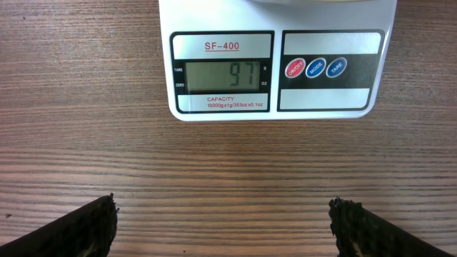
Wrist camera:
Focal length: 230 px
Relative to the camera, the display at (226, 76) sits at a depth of 16 centimetres.
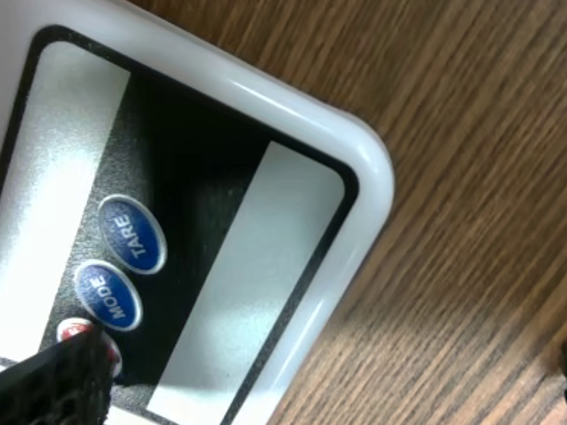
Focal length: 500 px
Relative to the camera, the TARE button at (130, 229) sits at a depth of 8 centimetres.
